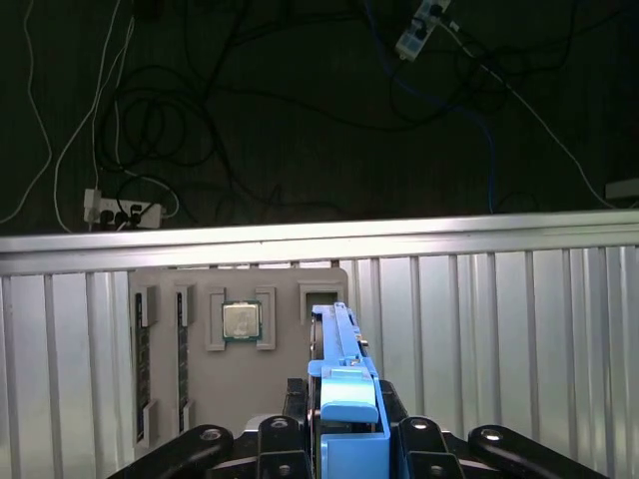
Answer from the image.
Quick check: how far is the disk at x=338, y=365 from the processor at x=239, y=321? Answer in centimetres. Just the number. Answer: 23.1
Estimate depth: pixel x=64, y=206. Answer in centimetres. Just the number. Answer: 118.1
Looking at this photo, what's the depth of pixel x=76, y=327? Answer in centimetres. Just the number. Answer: 37.7
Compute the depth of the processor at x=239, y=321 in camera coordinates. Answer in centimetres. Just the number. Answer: 36.6
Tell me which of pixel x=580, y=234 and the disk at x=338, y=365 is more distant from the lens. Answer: pixel x=580, y=234
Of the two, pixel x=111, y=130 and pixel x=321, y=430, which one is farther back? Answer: pixel x=111, y=130
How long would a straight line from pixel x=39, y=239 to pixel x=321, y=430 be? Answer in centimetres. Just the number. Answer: 37.4
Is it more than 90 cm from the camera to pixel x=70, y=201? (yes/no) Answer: yes
